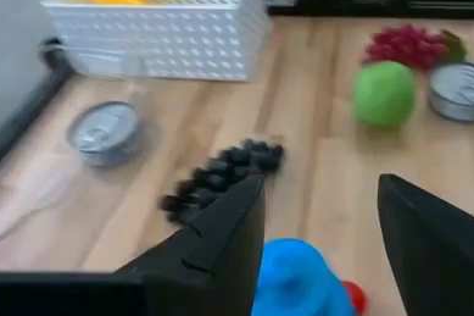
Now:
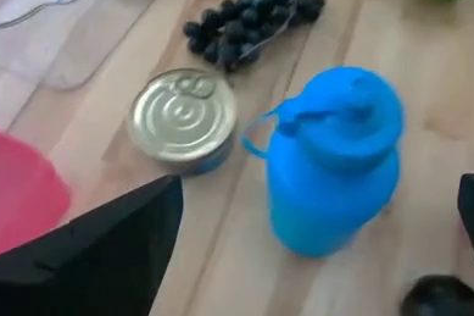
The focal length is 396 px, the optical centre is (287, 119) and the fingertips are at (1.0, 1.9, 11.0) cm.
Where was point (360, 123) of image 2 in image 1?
[294, 292]
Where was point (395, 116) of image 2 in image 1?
[325, 279]
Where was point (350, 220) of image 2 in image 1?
out of view
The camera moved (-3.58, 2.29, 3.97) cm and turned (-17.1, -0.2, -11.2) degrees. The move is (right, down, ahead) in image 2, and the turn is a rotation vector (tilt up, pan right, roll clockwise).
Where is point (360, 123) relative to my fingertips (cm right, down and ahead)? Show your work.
In image 1: (294, 292)
Lens distortion: small
Corrected for the turn = (294, 292) rotated by (17.1, 0.2, 11.2) degrees = (275, 163)
Shift in x = 275 - 360 = -85 px
Pixels from centre = 275 - 287 = -12 px
Depth = (focal length × move right - pixels from centre × move ahead) / shift = (396 × (-3.58) - (-12) × 3.97) / (-85) = (-1417.68 - (-47.64)) / (-85) = -1370.04 / (-85) = 16.1 cm
Right of the camera = (x - centre x) × depth / focal length = (360 - 287) × 16.1 / 396 = 3.0 cm
Down from the camera = (y - centre y) × depth / focal length = (123 - 119) × 16.1 / 396 = 0.2 cm
From the fingertips = (right, down, depth) - fingertips = (3.0, 0.2, 16.1) - (1.0, 1.9, 11.0) = (2.0, -1.7, 5.1) cm
Between the fingers? no
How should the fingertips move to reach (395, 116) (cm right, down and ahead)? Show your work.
In image 1: (325, 279)
Lens distortion: small
Corrected for the turn = (325, 279) rotated by (17.1, 0.2, 11.2) degrees = (305, 158)
Shift in x = 305 - 395 = -90 px
Pixels from centre = 305 - 287 = 18 px
Depth = (focal length × move right - pixels from centre × move ahead) / shift = (396 × (-3.58) - 18 × 3.97) / (-90) = (-1417.68 - 71.46) / (-90) = -1489.14 / (-90) = 16.5 cm
Right of the camera = (x - centre x) × depth / focal length = (395 - 287) × 16.5 / 396 = 4.5 cm
Down from the camera = (y - centre y) × depth / focal length = (116 - 119) × 16.5 / 396 = -0.1 cm
From the fingertips = (right, down, depth) - fingertips = (4.5, -0.1, 16.5) - (1.0, 1.9, 11.0) = (3.5, -2.0, 5.5) cm
Between the fingers? no
